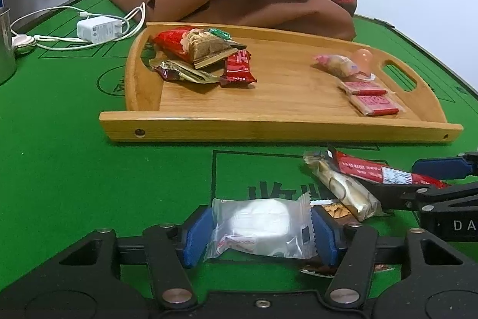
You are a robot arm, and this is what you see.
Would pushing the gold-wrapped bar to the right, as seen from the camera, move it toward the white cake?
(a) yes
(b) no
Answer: (b)
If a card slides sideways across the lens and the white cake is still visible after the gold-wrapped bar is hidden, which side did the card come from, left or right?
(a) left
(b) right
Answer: (b)
